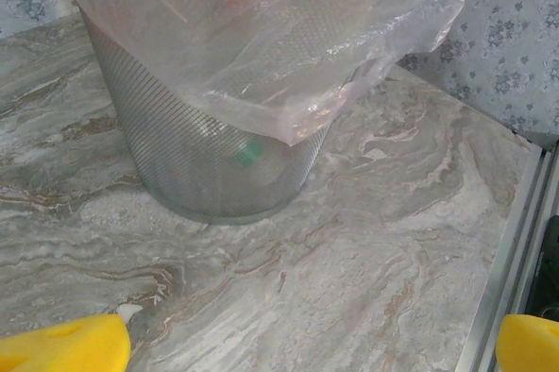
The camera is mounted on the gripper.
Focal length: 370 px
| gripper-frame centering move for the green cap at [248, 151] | left: 5.4 cm, down: 3.2 cm |
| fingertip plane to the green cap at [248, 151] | 23.9 cm |
